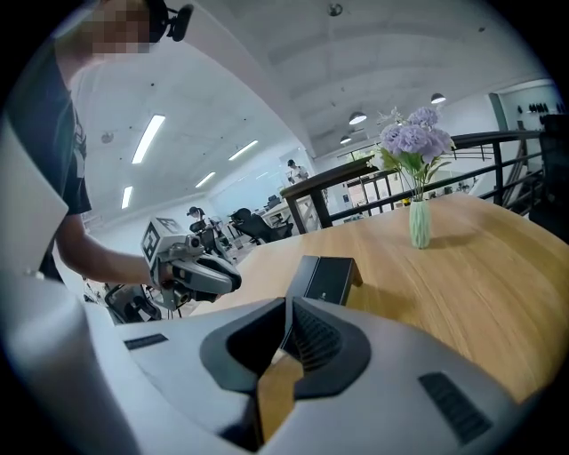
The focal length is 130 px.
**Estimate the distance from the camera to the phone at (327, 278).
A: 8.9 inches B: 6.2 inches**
A

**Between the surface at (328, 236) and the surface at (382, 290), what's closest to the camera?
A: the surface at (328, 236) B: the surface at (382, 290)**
B

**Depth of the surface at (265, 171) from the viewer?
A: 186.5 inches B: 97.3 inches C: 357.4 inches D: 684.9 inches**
A

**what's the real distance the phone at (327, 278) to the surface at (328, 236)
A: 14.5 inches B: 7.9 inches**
A

